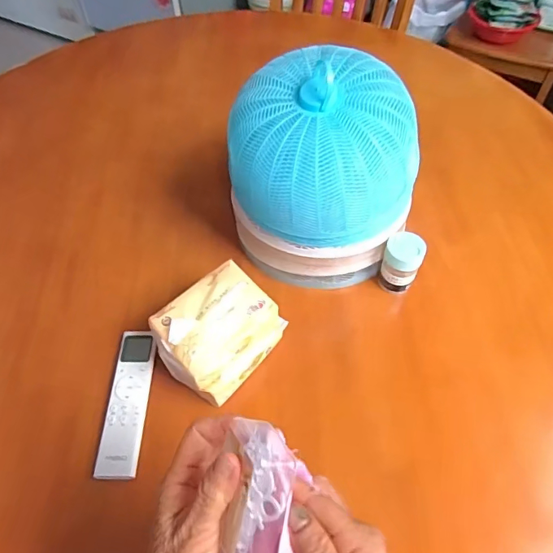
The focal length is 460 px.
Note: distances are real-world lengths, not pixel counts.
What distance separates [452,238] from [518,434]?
28.3 centimetres

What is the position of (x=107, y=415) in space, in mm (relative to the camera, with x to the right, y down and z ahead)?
(-195, 160, 533)

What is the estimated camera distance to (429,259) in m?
0.67

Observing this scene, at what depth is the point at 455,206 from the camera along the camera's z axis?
2.370 feet

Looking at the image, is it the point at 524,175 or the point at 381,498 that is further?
the point at 524,175

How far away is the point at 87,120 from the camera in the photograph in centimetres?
84.6

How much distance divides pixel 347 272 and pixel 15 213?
51.7 cm

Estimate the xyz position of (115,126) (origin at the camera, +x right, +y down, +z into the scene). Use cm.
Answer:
(-29.2, -27.1, 83.6)

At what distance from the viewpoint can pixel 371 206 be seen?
524mm

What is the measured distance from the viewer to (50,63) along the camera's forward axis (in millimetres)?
979

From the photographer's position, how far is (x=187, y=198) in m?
0.74

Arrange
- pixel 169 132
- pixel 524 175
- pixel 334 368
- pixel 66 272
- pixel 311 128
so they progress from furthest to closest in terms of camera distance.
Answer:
pixel 169 132 → pixel 524 175 → pixel 66 272 → pixel 334 368 → pixel 311 128

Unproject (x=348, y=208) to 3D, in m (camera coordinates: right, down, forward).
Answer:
(0.080, -0.075, 0.511)

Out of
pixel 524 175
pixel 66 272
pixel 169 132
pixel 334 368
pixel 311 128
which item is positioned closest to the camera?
pixel 311 128

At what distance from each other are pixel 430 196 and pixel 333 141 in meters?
0.30

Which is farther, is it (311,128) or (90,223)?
(90,223)

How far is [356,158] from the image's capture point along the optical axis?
0.50m

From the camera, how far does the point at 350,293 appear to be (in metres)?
0.63

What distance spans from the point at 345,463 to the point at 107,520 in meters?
0.26

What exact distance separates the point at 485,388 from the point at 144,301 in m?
0.45

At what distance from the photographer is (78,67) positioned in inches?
37.95

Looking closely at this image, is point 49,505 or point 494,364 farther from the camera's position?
point 494,364

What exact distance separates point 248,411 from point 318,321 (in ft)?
0.48
